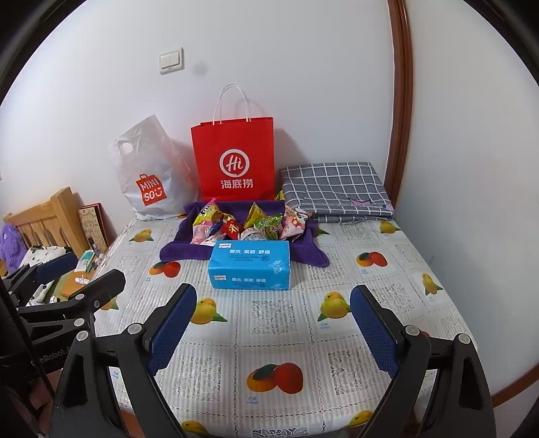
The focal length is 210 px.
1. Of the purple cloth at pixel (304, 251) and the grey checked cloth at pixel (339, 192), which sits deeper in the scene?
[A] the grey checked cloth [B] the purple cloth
[A]
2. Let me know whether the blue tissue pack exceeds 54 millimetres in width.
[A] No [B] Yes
[B]
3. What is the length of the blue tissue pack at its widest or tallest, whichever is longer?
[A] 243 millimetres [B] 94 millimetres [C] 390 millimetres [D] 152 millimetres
[D]
